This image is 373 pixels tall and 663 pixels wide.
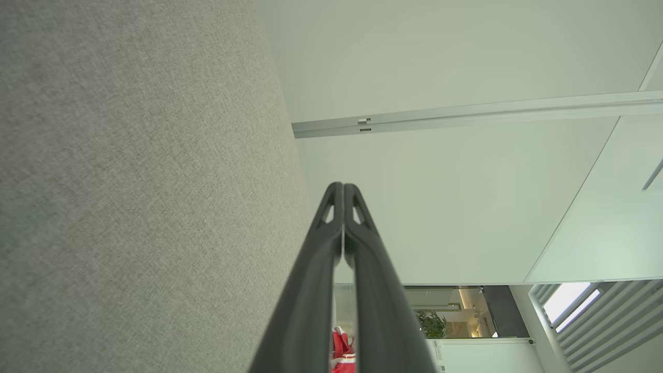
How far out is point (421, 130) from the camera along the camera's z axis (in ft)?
2.463

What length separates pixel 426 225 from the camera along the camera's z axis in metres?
1.003

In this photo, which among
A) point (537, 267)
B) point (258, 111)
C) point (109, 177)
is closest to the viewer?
point (109, 177)

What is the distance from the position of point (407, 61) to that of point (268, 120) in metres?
0.457

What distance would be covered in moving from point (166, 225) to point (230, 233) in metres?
0.069

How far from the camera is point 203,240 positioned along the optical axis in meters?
0.195

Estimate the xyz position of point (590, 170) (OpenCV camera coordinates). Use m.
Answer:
(0.828, -0.020, 0.778)

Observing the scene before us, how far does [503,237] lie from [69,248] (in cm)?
122.6

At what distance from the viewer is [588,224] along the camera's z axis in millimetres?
928

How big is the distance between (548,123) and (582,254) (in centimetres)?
75.3

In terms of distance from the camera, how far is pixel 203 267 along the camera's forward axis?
19.4 centimetres

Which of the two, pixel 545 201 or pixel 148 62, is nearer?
pixel 148 62

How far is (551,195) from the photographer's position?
0.852 metres

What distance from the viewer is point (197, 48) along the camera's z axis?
198mm

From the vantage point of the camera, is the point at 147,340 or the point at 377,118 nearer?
the point at 147,340

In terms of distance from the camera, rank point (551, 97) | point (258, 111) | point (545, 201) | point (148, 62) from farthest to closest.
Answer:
point (545, 201)
point (551, 97)
point (258, 111)
point (148, 62)

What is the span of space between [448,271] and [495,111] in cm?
82.4

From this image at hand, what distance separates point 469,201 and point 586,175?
1.207 feet

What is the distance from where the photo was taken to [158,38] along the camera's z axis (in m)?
0.162

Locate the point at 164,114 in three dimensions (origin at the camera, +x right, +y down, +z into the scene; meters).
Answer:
(-0.111, -0.041, 0.165)

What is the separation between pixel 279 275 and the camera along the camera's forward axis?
0.325 m

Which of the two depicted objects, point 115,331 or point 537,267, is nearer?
point 115,331

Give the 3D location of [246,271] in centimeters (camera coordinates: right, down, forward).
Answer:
(-8.5, 9.4, 25.0)
